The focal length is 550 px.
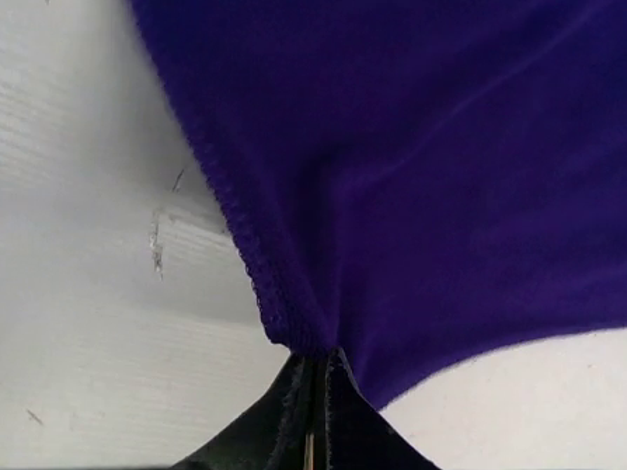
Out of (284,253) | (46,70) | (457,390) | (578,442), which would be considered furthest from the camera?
(578,442)

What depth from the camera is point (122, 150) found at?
189 millimetres

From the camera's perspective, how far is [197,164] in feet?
0.65

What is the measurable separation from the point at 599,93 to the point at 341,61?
0.399 feet

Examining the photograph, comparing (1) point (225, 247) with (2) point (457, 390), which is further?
(2) point (457, 390)

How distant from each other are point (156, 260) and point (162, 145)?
44 millimetres

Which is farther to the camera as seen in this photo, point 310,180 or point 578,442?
point 578,442

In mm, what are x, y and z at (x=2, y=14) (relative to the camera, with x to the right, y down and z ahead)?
(-89, -63, 165)

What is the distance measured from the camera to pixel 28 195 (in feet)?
0.61

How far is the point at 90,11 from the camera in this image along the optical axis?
0.17 metres

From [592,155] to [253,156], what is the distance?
0.16 m

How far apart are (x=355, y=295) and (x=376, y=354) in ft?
0.12

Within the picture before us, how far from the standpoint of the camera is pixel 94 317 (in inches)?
8.24

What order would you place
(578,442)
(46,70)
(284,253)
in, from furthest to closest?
(578,442) > (284,253) > (46,70)

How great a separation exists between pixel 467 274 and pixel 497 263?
0.053ft

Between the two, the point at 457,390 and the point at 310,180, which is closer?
the point at 310,180

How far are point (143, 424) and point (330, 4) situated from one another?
183mm

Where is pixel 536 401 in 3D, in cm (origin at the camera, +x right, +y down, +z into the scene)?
(13.5, 10.1, 31.8)

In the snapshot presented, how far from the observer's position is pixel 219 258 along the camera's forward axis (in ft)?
0.71

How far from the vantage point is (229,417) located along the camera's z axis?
24.8cm

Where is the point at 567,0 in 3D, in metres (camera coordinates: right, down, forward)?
(0.100, -0.092, 0.210)

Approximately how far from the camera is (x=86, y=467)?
0.770 feet

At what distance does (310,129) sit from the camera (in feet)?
0.67
